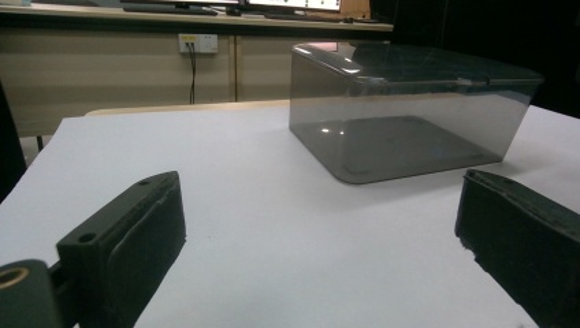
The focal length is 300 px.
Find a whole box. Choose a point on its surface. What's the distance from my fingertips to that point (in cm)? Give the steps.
Where the fingertips would meet: pixel (315, 183), depth ≈ 11.4 cm
Whole box: pixel (411, 116), depth ≈ 26.0 cm
Ahead = object depth - fingertip depth = 26.0 - 11.4 = 14.6 cm
Right of the fingertips ≈ 9.6 cm
Down from the fingertips ≈ -4.9 cm
Total distance = √(ahead² + right² + down²) = √(14.6² + 9.6² + (-4.9)²) = 18.1 cm
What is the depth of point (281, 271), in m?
0.19
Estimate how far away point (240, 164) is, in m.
0.30
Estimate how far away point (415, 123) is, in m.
0.27
